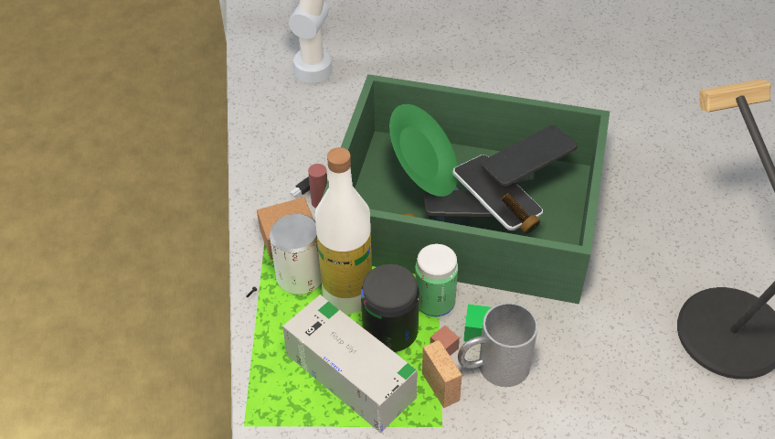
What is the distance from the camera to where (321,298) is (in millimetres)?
1427

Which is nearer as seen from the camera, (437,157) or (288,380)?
(288,380)

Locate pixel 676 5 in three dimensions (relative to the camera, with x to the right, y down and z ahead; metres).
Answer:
(0.569, -0.421, 1.972)

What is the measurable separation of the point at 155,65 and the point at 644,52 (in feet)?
5.587

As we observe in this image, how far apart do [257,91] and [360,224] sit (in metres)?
0.554

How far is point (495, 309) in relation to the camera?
1388 mm

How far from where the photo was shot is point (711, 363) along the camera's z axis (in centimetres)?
142.1

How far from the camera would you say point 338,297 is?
147.2 cm

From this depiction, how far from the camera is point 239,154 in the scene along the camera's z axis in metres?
1.719

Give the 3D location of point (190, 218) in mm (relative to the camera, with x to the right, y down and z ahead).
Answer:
(-527, -4, 2684)

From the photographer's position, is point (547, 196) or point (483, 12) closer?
point (547, 196)

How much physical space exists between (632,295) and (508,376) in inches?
10.17

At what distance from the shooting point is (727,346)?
4.718 feet

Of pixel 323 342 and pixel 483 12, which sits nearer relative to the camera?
pixel 323 342

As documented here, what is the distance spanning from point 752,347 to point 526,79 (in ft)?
2.136

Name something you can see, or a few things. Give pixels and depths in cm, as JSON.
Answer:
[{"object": "plug", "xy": [301, 187], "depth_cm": 165.2}]

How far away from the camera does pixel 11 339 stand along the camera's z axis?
95.95 inches

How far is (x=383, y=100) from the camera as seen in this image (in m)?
1.687
